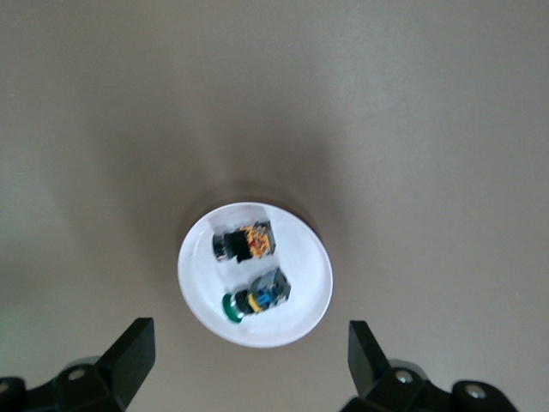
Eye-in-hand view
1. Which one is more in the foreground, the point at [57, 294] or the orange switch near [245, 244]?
the orange switch near [245, 244]
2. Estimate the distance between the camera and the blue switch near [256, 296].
37.5 cm
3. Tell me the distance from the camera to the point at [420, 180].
35.1 cm
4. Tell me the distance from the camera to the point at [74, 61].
37.2 cm
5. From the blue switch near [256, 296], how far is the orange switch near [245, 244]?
6.2 cm
